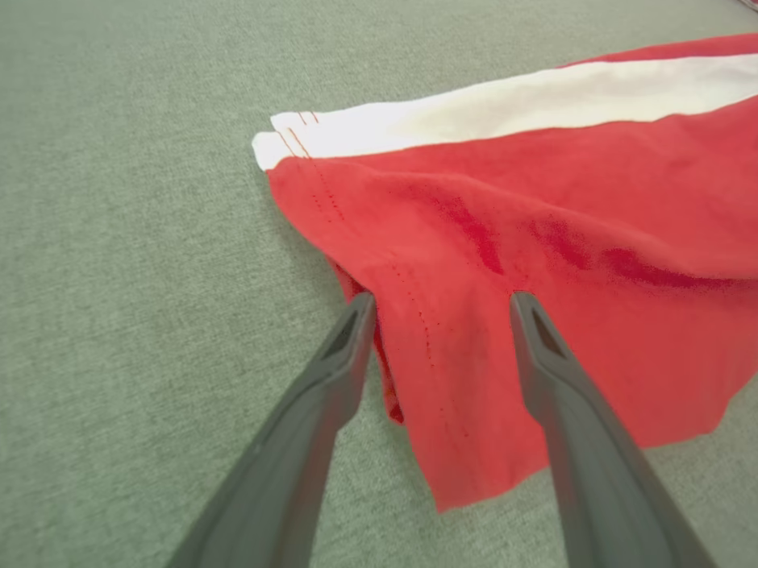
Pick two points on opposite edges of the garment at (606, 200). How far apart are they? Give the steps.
Real size: about 18.2 cm
Edge pixels: (568, 64), (674, 442)
Size in pixels = sqrt((674 - 568)^2 + (442 - 64)^2) = 393 px
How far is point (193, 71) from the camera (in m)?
0.188
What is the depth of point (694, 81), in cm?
21.3
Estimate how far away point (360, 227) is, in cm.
14.0
